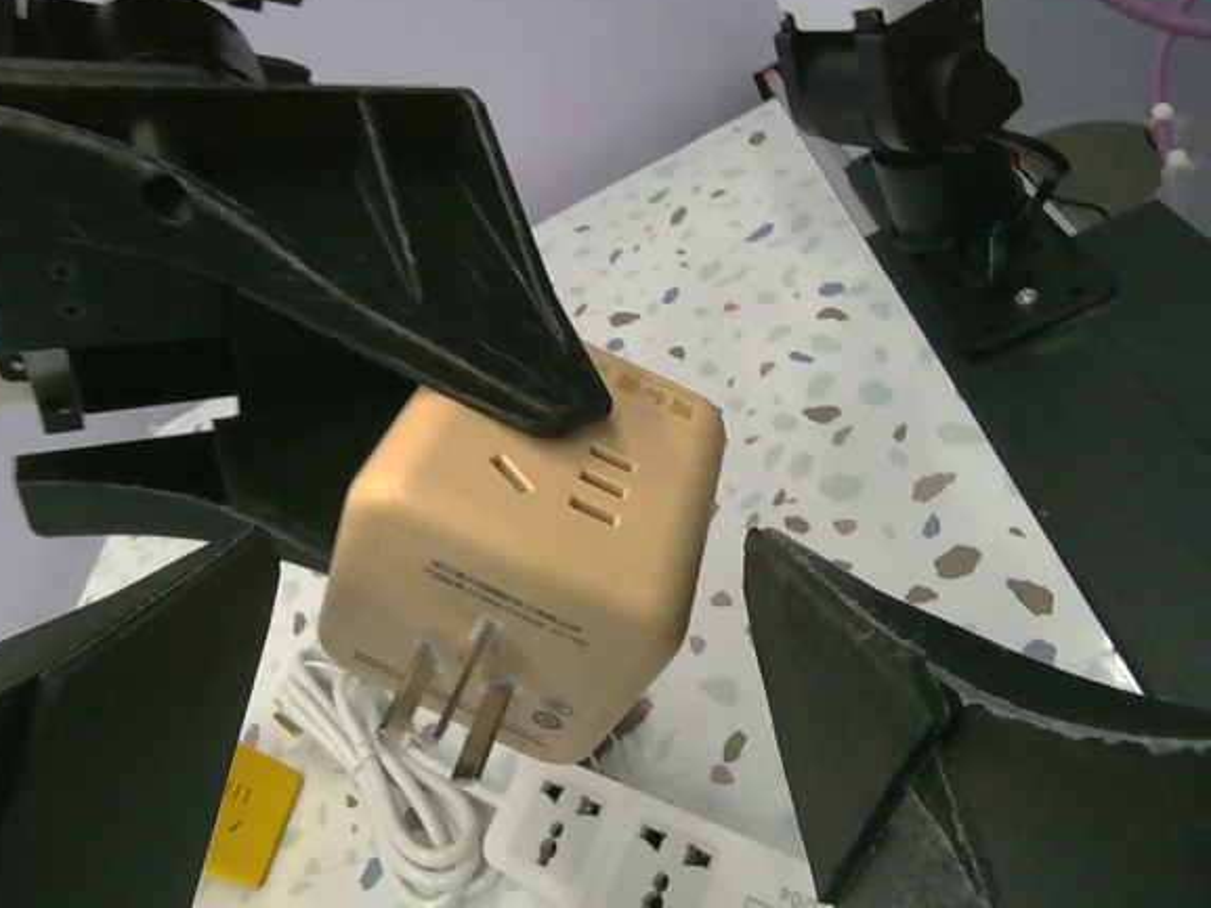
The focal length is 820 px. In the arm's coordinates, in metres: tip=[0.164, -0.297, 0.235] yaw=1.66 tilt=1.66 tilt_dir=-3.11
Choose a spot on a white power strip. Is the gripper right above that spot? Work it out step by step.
White power strip: pixel (574, 835)
Where the gripper would land: (507, 546)
Error right in the image ≈ -0.099 m (measured in the arm's xy plane; from this camera angle, the point appears right of the landing spot)
Error up in the image ≈ 0.030 m (measured in the arm's xy plane; from this camera angle, the point appears below the landing spot)
Image right, in the arm's axes = (cos(yaw), sin(yaw)) = (cos(1.66), sin(1.66)) = (-0.089, 0.996)
Image up, in the arm's axes = (-sin(yaw), cos(yaw)) = (-0.996, -0.089)
Move = error right × image right + error up × image up = -0.099 × (-0.089, 0.996) + 0.030 × (-0.996, -0.089) = (-0.021, -0.101) m
Target = tip + move = (0.164, -0.297) + (-0.021, -0.101) = (0.143, -0.398) m
Distance to move = √((-0.021)² + (-0.101)²) = 0.103 m
Lined up (within 0.02 m)? 0.103 ≥ 0.02, so no
